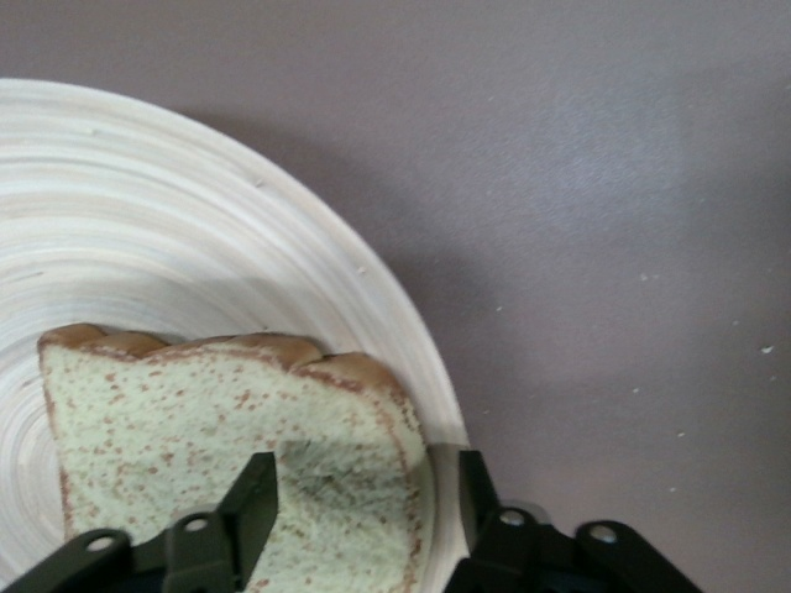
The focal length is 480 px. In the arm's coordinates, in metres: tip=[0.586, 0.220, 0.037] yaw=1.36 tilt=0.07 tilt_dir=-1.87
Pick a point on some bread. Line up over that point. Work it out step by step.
Bread: pixel (234, 446)
Spot straight below the gripper: (366, 472)
Error right in the picture ≈ -0.045 m
Error up in the picture ≈ 0.009 m
Picture right, in the arm's axes = (cos(yaw), sin(yaw)) = (cos(1.36), sin(1.36)) = (0.209, 0.978)
Picture up, in the arm's axes = (-sin(yaw), cos(yaw)) = (-0.978, 0.209)
Move = error right × picture right + error up × picture up = -0.045 × (0.209, 0.978) + 0.009 × (-0.978, 0.209) = (-0.018, -0.042) m
Goal = tip + move = (0.586, 0.220) + (-0.018, -0.042) = (0.568, 0.178) m
Length of the move = √((-0.018)² + (-0.042)²) = 0.046 m
Lined up to begin with (within 0.02 m)? 0.046 ≥ 0.02, so no
